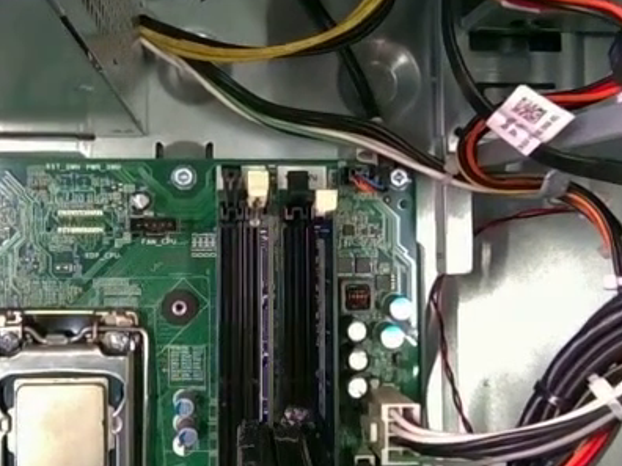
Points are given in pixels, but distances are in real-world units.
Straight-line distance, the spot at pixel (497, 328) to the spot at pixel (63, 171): 165 millimeters.
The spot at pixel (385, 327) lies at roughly 210 millimeters from the camera.
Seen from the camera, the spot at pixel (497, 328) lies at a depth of 239 millimeters.
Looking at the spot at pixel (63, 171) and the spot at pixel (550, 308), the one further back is the spot at pixel (550, 308).
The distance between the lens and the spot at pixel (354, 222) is 214 millimeters.
